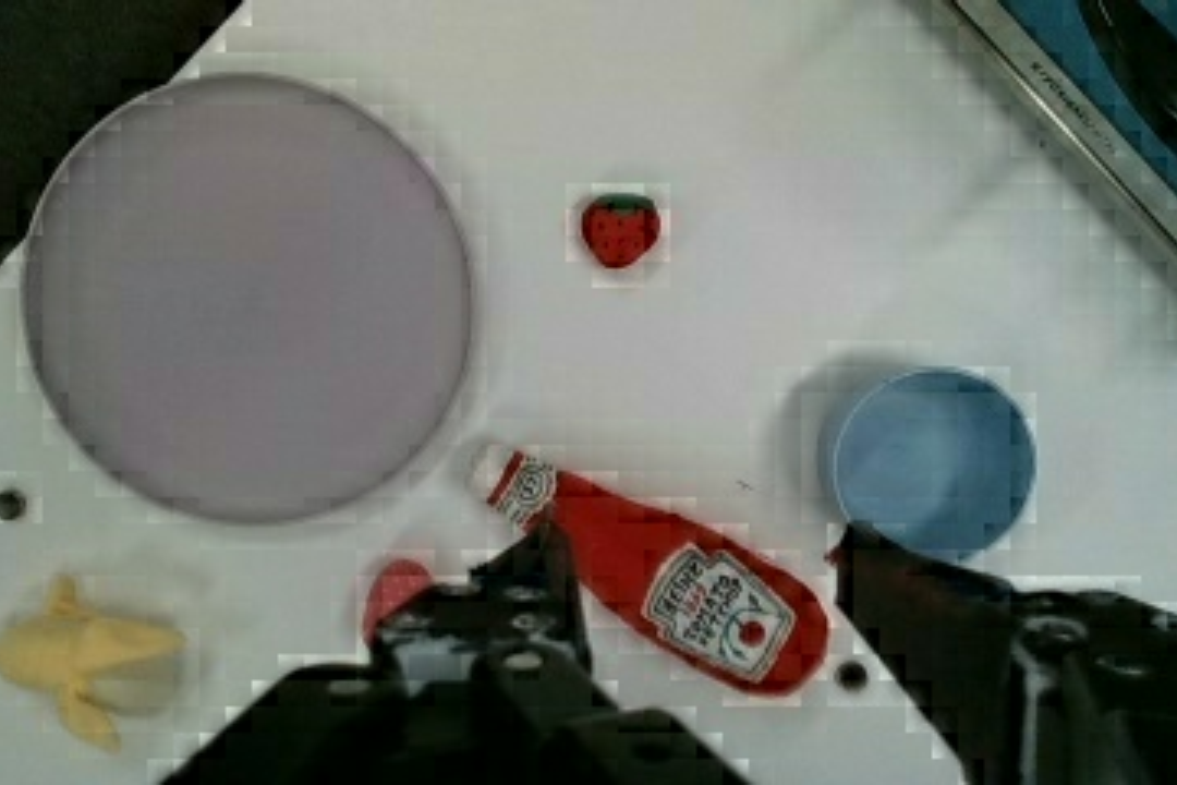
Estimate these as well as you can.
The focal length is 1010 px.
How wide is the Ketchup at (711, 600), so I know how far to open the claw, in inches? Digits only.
2.3
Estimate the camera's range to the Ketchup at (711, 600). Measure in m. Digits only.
0.532
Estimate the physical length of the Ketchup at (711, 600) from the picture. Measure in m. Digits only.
0.209
